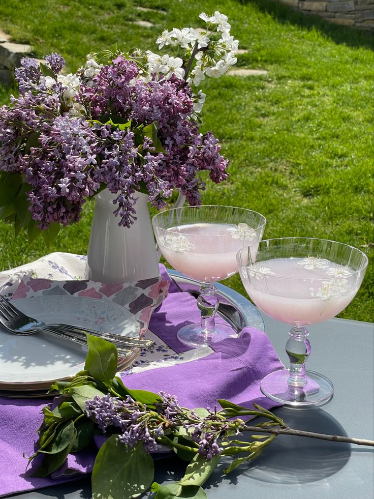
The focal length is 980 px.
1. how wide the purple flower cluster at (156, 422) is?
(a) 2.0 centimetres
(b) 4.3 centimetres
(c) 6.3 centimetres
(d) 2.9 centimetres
b
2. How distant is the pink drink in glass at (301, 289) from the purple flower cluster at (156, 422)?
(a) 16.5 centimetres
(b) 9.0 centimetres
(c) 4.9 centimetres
a
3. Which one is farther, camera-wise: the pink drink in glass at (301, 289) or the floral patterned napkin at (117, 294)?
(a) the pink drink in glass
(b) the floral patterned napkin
b
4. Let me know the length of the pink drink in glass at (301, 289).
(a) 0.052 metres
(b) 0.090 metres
b
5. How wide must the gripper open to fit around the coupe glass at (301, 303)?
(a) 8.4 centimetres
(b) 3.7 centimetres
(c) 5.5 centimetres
a
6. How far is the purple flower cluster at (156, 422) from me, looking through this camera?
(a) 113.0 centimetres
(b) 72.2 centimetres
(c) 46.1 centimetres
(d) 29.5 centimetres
b
